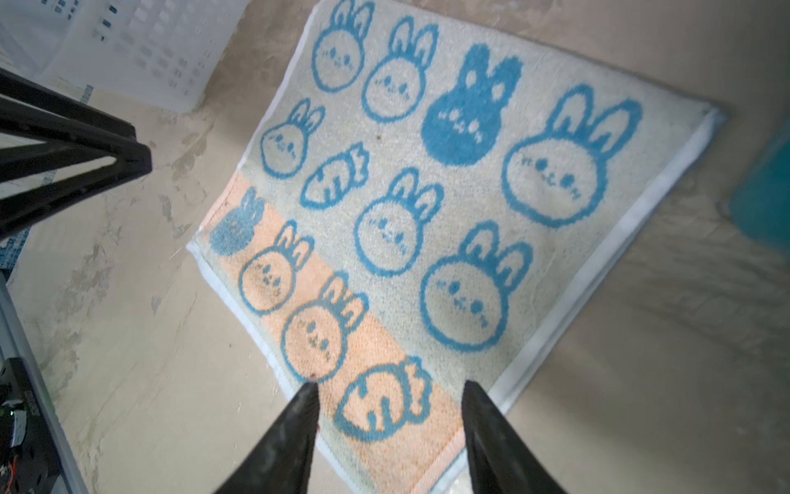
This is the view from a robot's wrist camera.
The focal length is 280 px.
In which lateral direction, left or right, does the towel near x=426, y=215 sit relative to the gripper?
Right, no doubt.
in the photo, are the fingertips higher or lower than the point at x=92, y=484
The fingertips are higher in the photo.
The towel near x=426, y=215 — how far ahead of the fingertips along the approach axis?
103 millimeters more.
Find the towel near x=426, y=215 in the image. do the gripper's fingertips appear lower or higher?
The gripper's fingertips are lower in the image.
